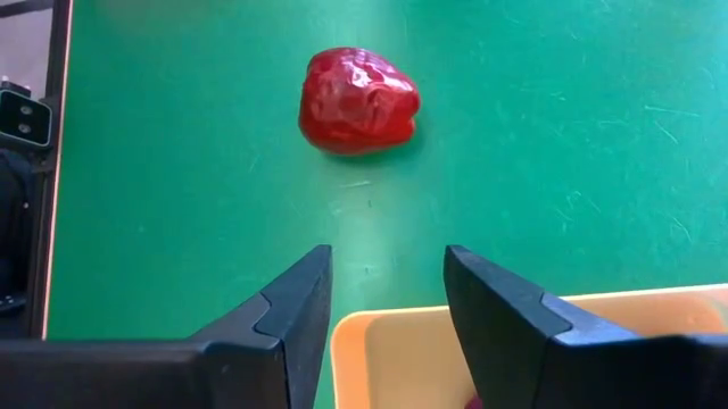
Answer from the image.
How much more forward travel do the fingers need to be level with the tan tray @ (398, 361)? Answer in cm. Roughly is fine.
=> About 11 centimetres, forward only.
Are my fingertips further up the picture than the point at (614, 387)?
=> Yes.
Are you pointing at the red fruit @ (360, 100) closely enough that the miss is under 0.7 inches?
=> no
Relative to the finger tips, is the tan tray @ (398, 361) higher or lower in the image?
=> In the image, the tan tray @ (398, 361) appears lower than the finger tips.
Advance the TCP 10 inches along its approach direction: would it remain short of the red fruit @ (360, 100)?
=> no
